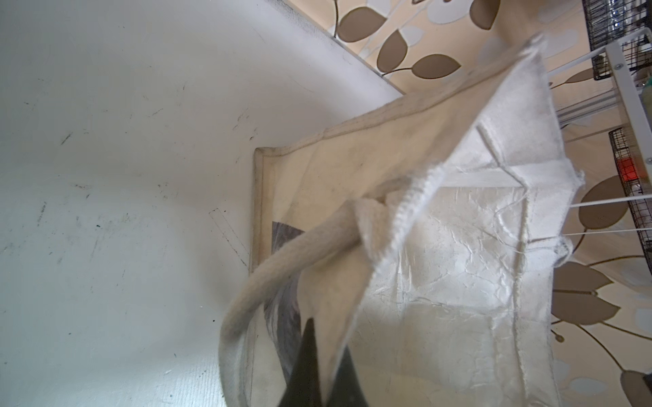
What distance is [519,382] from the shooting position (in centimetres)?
24.8

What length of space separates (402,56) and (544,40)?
29.7 cm

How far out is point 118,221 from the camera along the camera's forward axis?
224mm

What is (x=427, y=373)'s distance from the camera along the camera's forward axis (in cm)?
24.9

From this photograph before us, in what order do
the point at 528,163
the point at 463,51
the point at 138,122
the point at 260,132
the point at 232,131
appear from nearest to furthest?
the point at 528,163, the point at 138,122, the point at 232,131, the point at 260,132, the point at 463,51

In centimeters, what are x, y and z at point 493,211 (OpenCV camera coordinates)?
(16.3, 0.8, 22.2)

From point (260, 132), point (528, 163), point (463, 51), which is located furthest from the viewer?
point (463, 51)

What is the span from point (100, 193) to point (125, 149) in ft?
0.158

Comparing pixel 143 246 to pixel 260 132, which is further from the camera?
pixel 260 132

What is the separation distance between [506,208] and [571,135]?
750mm

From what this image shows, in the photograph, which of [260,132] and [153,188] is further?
[260,132]

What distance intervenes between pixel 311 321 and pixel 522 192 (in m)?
0.214

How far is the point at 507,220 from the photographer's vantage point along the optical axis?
225 millimetres

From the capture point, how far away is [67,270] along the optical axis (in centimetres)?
19.9

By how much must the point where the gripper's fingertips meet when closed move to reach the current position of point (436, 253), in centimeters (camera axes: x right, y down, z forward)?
(12.7, 0.4, 16.7)

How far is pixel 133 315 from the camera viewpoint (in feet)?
0.717

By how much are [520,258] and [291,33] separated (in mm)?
470

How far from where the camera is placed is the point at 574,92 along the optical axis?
24.18 inches

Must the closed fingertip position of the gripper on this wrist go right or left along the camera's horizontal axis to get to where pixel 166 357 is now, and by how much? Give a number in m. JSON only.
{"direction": "left", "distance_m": 0.159}

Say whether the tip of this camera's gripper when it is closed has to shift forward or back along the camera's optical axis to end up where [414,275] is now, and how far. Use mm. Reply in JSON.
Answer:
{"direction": "forward", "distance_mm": 176}

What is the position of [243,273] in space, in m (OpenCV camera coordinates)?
(-0.103, 0.082, 0.285)

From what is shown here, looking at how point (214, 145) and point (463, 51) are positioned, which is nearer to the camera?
point (214, 145)

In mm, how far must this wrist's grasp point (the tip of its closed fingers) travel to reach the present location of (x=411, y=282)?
207

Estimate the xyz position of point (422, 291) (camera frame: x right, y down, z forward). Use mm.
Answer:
(116, 100, 274)

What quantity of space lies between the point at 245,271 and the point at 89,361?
14.5cm

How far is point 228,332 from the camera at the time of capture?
0.109 meters

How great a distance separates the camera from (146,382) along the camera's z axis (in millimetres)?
215
